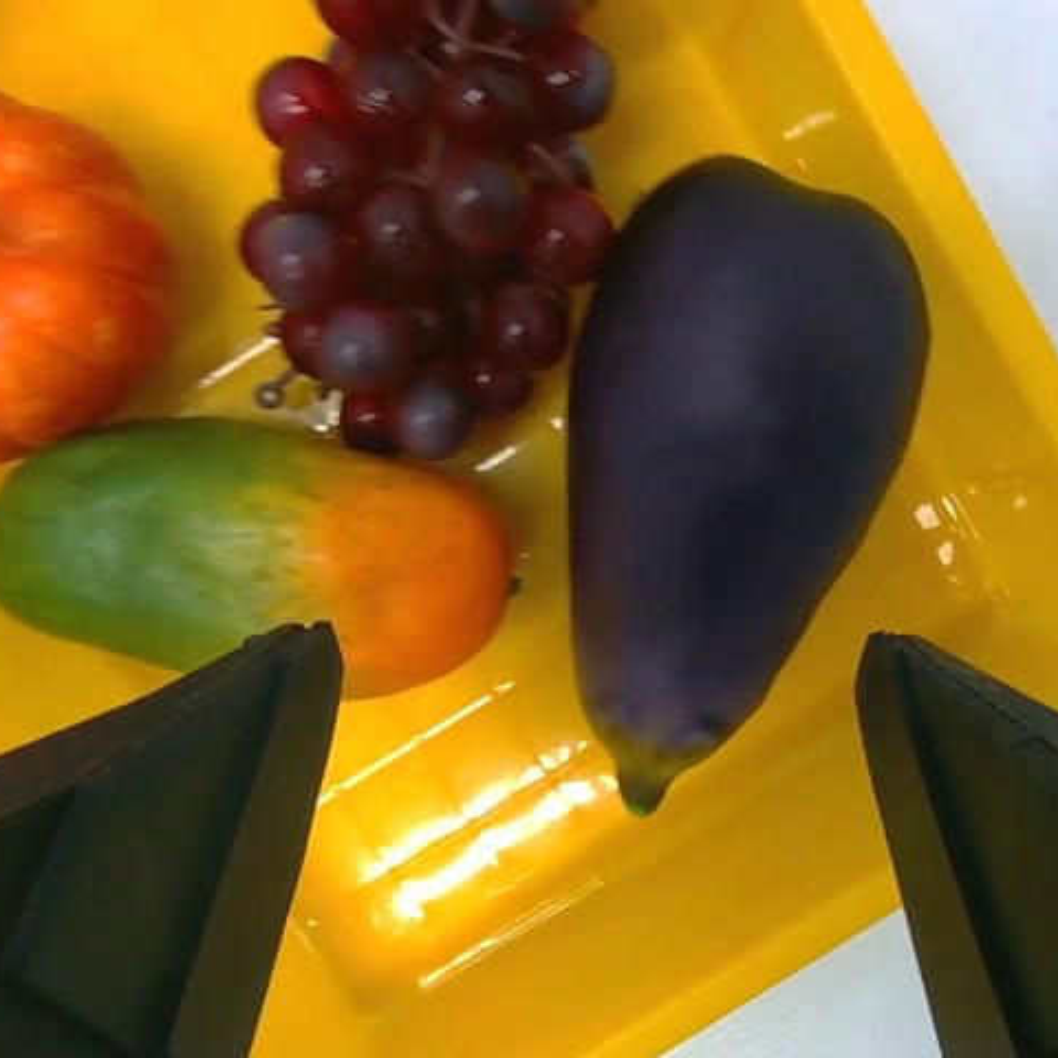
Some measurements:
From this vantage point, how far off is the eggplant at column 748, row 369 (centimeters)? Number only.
18.5

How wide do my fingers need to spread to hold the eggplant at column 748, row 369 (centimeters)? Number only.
6.4

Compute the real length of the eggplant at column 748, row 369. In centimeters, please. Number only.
13.5

